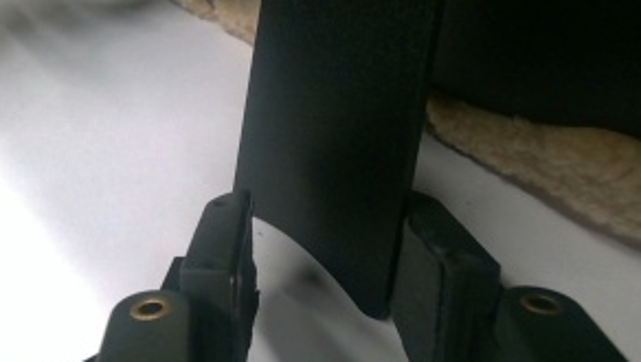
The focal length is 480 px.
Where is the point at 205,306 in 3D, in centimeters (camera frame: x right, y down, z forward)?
(-1.7, 1.8, 6.7)

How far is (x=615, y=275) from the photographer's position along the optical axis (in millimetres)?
106

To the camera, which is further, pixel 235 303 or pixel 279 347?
pixel 279 347

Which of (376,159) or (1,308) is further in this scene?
(1,308)

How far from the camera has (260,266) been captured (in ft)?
0.350

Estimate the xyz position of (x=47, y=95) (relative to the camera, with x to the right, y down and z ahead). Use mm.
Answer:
(-96, -30, 161)

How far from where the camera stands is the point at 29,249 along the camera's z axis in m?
0.126

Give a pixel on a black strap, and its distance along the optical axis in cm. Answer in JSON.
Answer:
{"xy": [336, 110], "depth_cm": 8.9}

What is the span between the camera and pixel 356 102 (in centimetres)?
8.6

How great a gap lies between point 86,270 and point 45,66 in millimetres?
92

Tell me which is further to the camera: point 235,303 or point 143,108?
point 143,108

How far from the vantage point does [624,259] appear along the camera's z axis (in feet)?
0.355

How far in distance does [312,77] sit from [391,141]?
0.020m

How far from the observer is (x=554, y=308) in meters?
0.067

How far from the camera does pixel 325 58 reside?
0.291 feet

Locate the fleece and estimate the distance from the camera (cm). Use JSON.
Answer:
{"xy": [580, 172], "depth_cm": 11.0}

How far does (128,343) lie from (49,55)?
15.6 cm

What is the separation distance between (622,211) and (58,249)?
5.46 inches

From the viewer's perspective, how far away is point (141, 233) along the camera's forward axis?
4.89 inches
